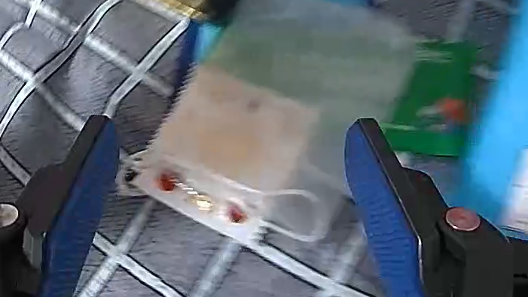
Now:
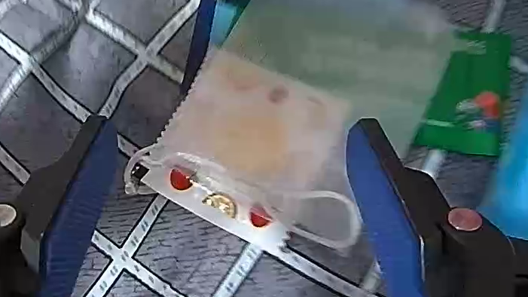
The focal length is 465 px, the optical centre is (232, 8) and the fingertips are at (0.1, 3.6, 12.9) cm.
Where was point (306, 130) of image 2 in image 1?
[280, 135]
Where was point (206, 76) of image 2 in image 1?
[191, 90]
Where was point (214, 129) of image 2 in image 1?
[197, 136]
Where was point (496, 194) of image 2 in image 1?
[459, 191]
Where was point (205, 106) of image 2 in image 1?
[189, 117]
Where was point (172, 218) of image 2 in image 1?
[161, 217]
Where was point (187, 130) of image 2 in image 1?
[174, 138]
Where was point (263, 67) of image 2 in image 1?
[241, 80]
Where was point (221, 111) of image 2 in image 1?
[204, 121]
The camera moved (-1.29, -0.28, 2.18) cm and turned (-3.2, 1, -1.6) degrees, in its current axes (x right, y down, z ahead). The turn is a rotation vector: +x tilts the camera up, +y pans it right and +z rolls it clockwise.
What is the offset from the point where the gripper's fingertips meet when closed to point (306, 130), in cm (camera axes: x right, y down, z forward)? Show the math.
In image 1: (280, 135)
Lens distortion: small
Without the rotation = (280, 135) rotated by (3.2, -1, 1.6) degrees = (268, 108)
Parallax in x = 268 - 306 = -38 px
Pixels from centre = 268 - 232 = 36 px
Depth = (focal length × move right - pixels from centre × move ahead) / parallax = (465 × (-1.29) - 36 × 2.18) / (-38) = (-599.85 - 78.48) / (-38) = -678.33 / (-38) = 17.9 cm
Right of the camera = (x - centre x) × depth / focal length = (306 - 232) × 17.9 / 465 = 2.8 cm
Down from the camera = (y - centre y) × depth / focal length = (130 - 8) × 17.9 / 465 = 4.7 cm
From the fingertips = (right, down, depth) - fingertips = (2.8, 4.7, 17.9) - (0.1, 3.6, 12.9) = (2.7, 1.1, 5.0) cm
Between the fingers? no
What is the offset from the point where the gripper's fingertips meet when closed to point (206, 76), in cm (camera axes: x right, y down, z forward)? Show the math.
In image 1: (191, 90)
Lens distortion: small
Without the rotation = (191, 90) rotated by (3.2, -1, 1.6) degrees = (181, 62)
Parallax in x = 181 - 206 = -25 px
Pixels from centre = 181 - 232 = -51 px
Depth = (focal length × move right - pixels from centre × move ahead) / parallax = (465 × (-1.29) - (-51) × 2.18) / (-25) = (-599.85 - (-111.18)) / (-25) = -488.67 / (-25) = 19.5 cm
Right of the camera = (x - centre x) × depth / focal length = (206 - 232) × 19.5 / 465 = -1.1 cm
Down from the camera = (y - centre y) × depth / focal length = (76 - 8) × 19.5 / 465 = 2.9 cm
From the fingertips = (right, down, depth) - fingertips = (-1.1, 2.9, 19.5) - (0.1, 3.6, 12.9) = (-1.2, -0.7, 6.6) cm
Between the fingers? no
